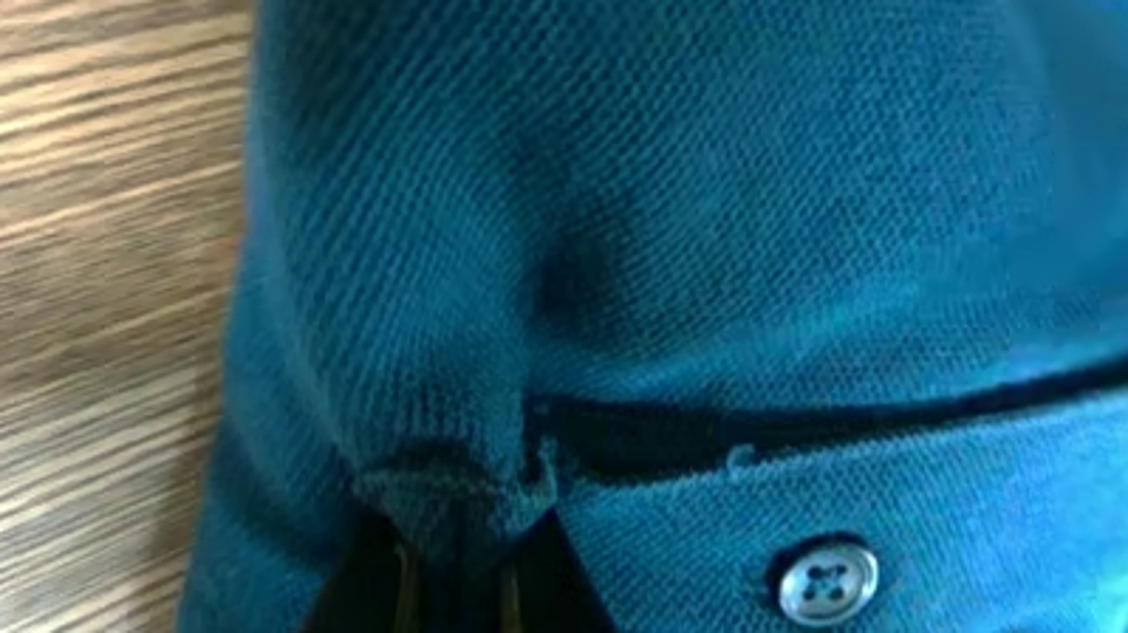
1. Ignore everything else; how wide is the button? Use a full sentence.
A gripper closing on the button needs an opening of about 0.012 metres.
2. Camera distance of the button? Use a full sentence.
The button appears at a camera distance of 0.100 metres.
